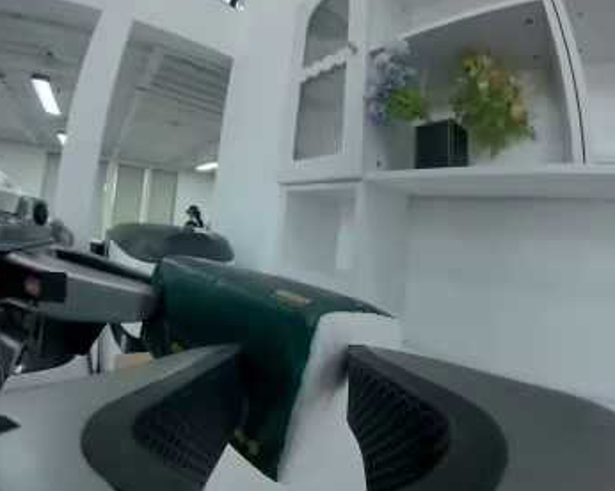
farthest of pixel (119, 253) and the pack at (244, 324) - Pixel (119, 253).
farthest of pixel (436, 392) and pixel (441, 109) - Pixel (441, 109).
farthest of pixel (532, 278) and pixel (244, 72) - Pixel (244, 72).
